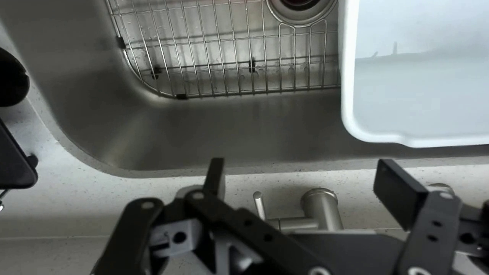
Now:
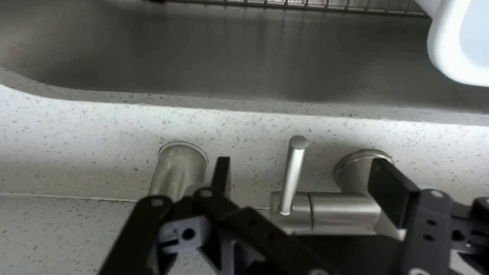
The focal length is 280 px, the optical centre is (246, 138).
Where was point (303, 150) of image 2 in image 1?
[259, 198]
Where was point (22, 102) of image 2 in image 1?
[118, 182]
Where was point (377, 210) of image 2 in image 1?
[318, 225]
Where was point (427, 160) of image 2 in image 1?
[356, 191]
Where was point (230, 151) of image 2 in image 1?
[234, 197]
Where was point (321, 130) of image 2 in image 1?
[285, 180]
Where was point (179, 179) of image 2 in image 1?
hidden
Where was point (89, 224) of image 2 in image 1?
hidden
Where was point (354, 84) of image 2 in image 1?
[307, 147]
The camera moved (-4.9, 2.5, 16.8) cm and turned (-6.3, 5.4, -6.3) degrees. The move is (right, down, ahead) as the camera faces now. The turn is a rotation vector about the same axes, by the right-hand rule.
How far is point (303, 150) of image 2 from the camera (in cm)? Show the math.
Same point in image 1: (259, 198)
Lens distortion: small
With the camera's turn undone = (259, 198) rotated by (6.3, -5.4, 6.3) degrees = (228, 166)
Shift in x = 228 − 303 = -75 px
Pixels from centre = 228 − 246 = -18 px
Depth = (focal length × move right − pixels from centre × move ahead) / shift = (280 × (-4.9) − (-18) × 16.8) / (-75) = (-1372 − (-302.4)) / (-75) = -1069.6 / (-75) = 14.3 cm
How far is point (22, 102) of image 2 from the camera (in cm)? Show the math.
Same point in image 1: (118, 182)
Lens distortion: small
With the camera's turn undone = (118, 182) rotated by (6.3, -5.4, 6.3) degrees = (83, 136)
Shift in x = 83 − 22 = 61 px
Pixels from centre = 83 − 246 = -163 px
Depth = (focal length × move right − pixels from centre × move ahead) / shift = (280 × (-4.9) − (-163) × 16.8) / 61 = (-1372 − (-2738.4)) / 61 = 1366.4 / 61 = 22.4 cm
